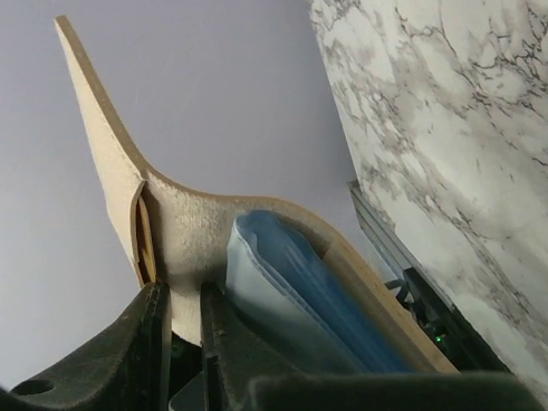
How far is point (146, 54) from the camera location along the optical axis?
0.56 meters

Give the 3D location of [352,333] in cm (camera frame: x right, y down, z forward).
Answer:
(1.6, 2.7, 10.4)

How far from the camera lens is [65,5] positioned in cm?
52.5

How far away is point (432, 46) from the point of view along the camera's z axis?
0.26 m

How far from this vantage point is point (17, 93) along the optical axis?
549mm

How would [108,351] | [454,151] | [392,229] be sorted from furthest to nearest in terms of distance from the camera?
1. [392,229]
2. [454,151]
3. [108,351]

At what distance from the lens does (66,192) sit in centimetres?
60.1

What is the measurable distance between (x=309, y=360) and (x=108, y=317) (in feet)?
2.09

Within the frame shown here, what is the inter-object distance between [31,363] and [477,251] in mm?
664

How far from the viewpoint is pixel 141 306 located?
114mm

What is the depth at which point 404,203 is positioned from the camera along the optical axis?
0.42 meters

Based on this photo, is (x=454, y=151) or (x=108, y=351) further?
(x=454, y=151)

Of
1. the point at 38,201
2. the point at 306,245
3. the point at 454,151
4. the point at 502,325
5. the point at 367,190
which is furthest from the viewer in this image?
the point at 38,201

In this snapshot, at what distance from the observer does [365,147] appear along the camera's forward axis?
488mm

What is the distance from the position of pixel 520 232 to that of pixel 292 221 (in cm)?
16.7

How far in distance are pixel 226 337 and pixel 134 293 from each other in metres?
0.61

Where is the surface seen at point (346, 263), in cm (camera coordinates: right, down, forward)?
(1.5, 1.3, 10.8)

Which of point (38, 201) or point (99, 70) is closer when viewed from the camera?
point (99, 70)

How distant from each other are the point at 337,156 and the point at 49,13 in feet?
1.25

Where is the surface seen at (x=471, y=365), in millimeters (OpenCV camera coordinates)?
(139, 115, 362)

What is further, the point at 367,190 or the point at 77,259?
the point at 77,259

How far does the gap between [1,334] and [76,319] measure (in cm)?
12.0

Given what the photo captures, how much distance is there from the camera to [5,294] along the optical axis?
0.64m
